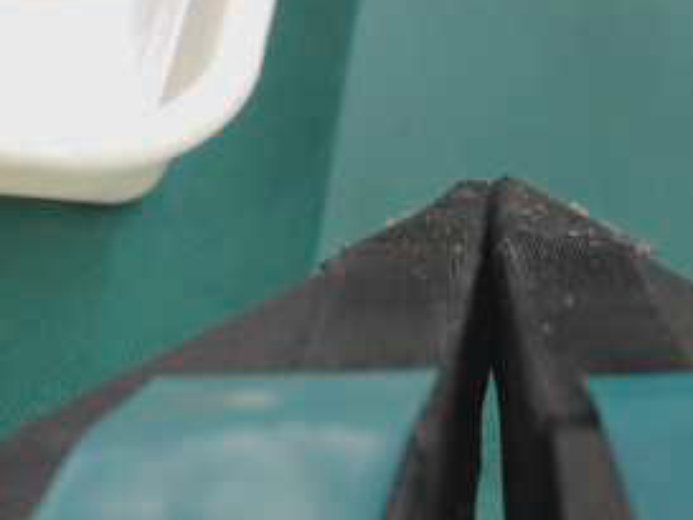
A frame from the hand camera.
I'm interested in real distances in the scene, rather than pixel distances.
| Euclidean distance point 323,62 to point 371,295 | 222 mm |
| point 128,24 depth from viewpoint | 334 mm |
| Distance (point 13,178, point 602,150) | 113 mm |
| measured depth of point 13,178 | 282 mm |
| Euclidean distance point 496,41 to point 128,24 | 76 mm |
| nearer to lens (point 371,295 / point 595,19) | point 371,295 |
